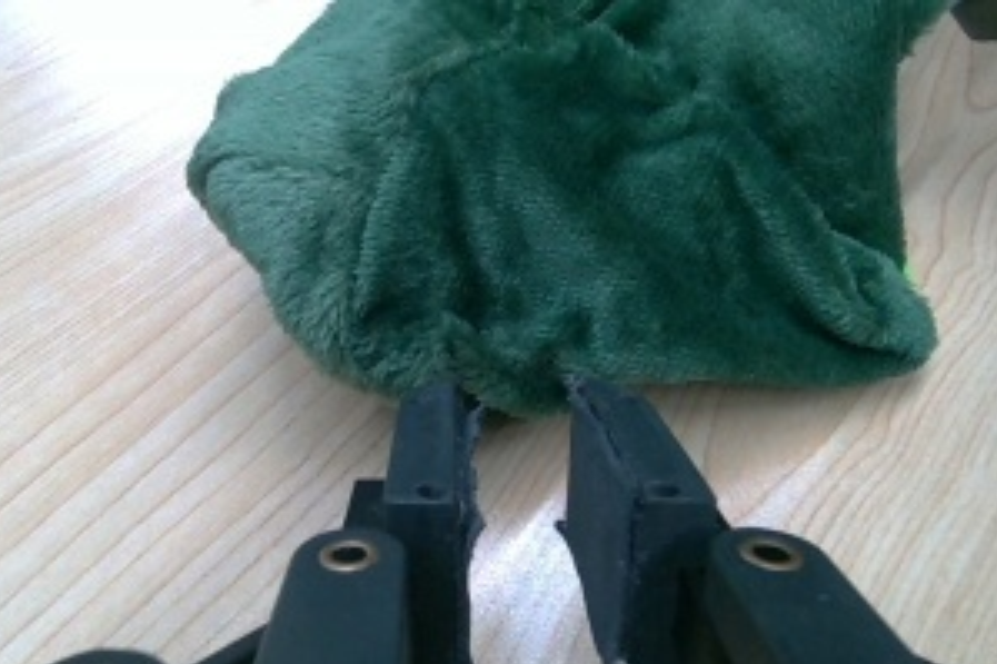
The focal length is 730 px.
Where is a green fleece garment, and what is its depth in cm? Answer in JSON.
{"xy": [538, 191], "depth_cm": 13.0}
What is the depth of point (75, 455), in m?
0.17
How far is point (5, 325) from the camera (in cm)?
19.0
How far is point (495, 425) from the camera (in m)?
0.16
